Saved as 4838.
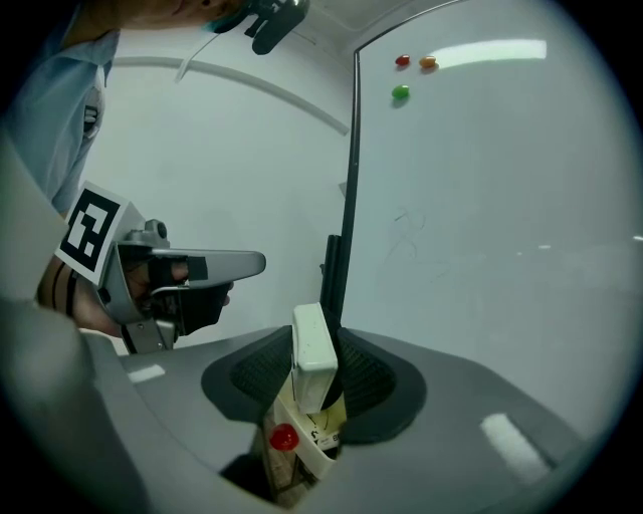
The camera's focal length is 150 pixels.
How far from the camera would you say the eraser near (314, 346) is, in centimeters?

9.6 cm

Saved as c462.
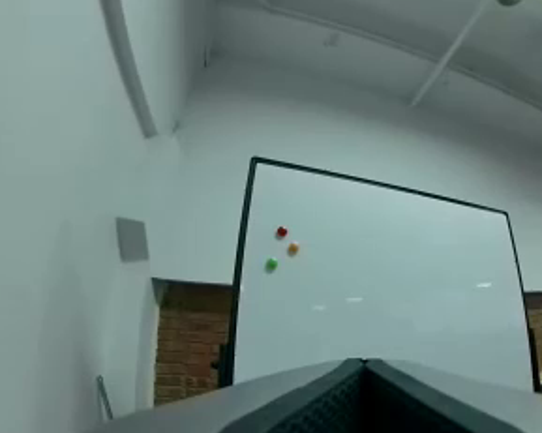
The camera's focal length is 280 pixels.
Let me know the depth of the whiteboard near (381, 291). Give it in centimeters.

80.6 cm

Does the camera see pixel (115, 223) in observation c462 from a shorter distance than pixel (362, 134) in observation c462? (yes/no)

yes

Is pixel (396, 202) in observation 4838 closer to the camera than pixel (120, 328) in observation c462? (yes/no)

yes

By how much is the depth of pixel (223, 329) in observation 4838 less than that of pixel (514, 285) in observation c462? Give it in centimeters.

23.8 cm

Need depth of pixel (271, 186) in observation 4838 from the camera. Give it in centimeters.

75.5 cm

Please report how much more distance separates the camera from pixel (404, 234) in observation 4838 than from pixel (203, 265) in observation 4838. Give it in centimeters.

4.5 cm

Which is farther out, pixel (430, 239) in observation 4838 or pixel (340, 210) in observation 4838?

pixel (340, 210) in observation 4838

